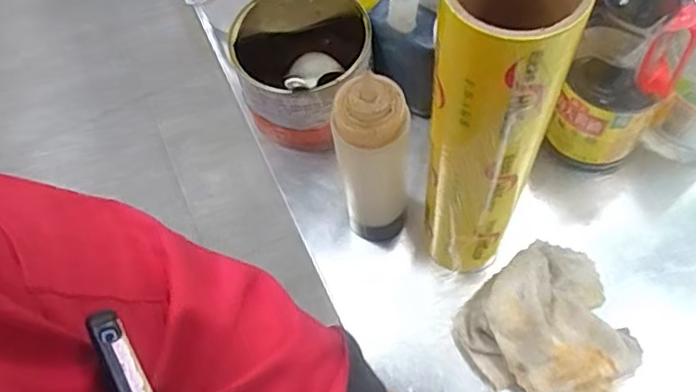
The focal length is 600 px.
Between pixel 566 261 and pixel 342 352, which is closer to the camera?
pixel 342 352

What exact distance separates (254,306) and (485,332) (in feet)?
0.875

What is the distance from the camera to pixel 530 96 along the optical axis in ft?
1.182

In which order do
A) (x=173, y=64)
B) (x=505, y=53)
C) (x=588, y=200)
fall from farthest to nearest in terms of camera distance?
(x=173, y=64) > (x=588, y=200) > (x=505, y=53)

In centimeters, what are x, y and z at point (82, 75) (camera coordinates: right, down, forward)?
(-81.9, -37.8, 189.1)

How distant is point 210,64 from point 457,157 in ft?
5.004

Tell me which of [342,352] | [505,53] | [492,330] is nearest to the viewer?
[505,53]

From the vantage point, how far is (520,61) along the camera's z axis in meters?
0.328

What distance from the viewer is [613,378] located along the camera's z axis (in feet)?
1.885

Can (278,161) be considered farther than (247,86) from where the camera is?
Yes

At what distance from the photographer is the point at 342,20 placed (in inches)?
25.16

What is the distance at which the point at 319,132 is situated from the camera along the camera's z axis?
0.682 metres

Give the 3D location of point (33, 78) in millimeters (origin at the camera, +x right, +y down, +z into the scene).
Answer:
(-971, -369, 1896)

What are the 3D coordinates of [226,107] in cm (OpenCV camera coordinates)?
(-35.9, -26.9, 180.5)

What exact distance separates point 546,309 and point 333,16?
0.371 m

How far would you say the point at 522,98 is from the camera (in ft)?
1.181

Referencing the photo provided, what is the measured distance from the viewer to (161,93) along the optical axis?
6.051 feet

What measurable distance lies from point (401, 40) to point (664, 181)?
13.84 inches

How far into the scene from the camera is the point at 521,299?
588mm

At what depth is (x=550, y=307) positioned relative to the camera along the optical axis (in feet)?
1.973

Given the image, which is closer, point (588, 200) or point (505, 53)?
point (505, 53)

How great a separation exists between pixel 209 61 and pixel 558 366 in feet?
4.967

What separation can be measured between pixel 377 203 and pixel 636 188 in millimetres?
310
